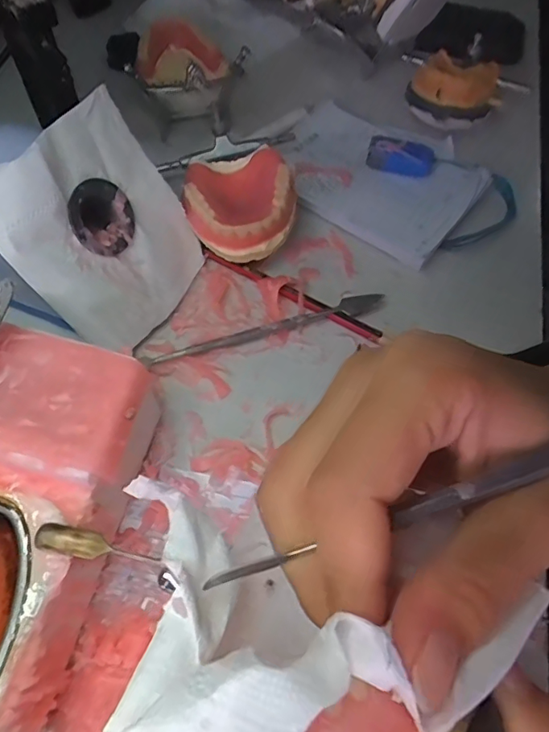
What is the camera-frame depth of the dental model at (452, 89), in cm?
39.0
